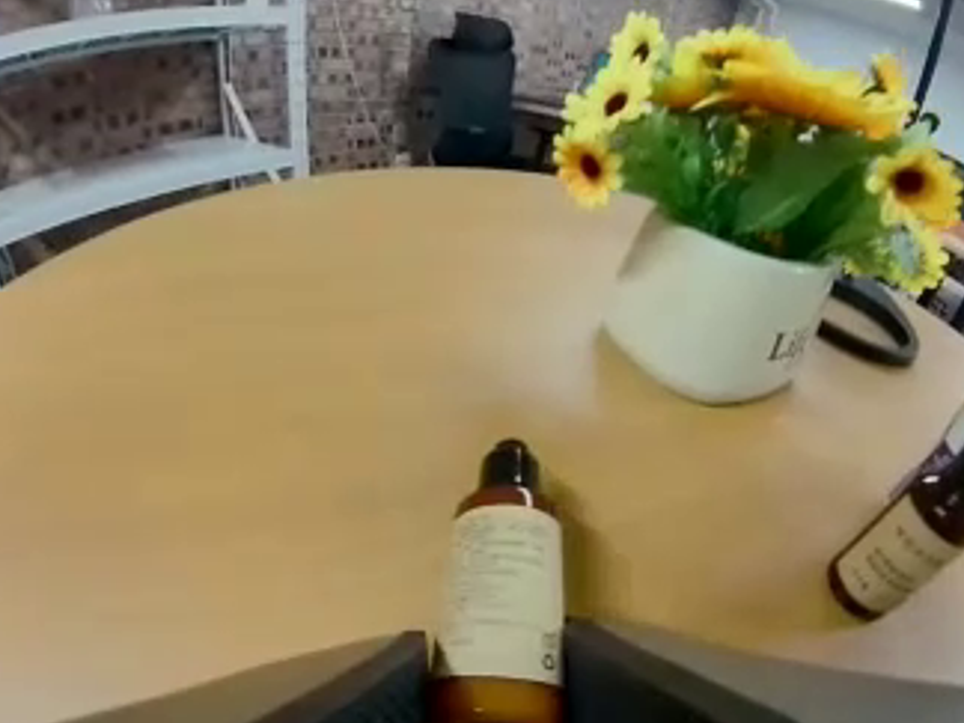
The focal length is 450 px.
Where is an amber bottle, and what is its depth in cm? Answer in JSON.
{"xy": [504, 620], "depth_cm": 9.7}
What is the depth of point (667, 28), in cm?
319.7
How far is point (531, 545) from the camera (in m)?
0.11
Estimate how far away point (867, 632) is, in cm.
12.7
